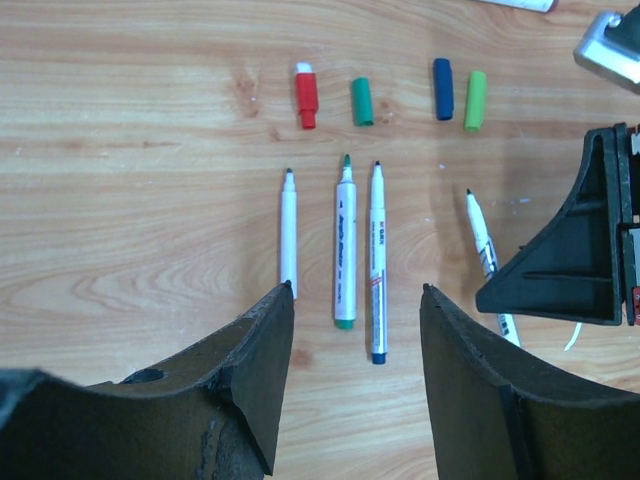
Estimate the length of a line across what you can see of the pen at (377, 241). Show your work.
Actual size ~ 13.1 cm
Endpoints: (377, 162), (379, 364)
Size in the image = sqrt((379 - 377)**2 + (364 - 162)**2) = 202 px
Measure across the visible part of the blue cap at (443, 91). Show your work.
Actual size ~ 4.4 cm
Endpoints: (442, 58), (445, 120)
Size in the image = sqrt((445 - 442)**2 + (120 - 58)**2) = 62 px
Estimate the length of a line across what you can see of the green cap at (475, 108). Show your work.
Actual size ~ 4.4 cm
Endpoints: (474, 131), (478, 71)
Size in the image = sqrt((478 - 474)**2 + (131 - 71)**2) = 60 px
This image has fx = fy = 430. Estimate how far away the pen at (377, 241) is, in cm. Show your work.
Distance from the camera = focal length * actual size / size in the image = 430 * 13.1 / 202 = 27.9 cm
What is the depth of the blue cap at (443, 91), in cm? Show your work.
Distance from the camera = focal length * actual size / size in the image = 430 * 4.4 / 62 = 30.5 cm
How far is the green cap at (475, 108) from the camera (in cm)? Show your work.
Distance from the camera = focal length * actual size / size in the image = 430 * 4.4 / 60 = 31.5 cm
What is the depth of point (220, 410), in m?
0.068
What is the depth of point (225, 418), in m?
0.071
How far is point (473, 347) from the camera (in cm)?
9.2
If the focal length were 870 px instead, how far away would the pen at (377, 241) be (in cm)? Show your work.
Distance from the camera = focal length * actual size / size in the image = 870 * 13.1 / 202 = 56.4 cm
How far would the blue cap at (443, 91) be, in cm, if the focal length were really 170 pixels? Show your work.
Distance from the camera = focal length * actual size / size in the image = 170 * 4.4 / 62 = 12.1 cm
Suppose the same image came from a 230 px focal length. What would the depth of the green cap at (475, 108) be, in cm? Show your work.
Distance from the camera = focal length * actual size / size in the image = 230 * 4.4 / 60 = 16.9 cm
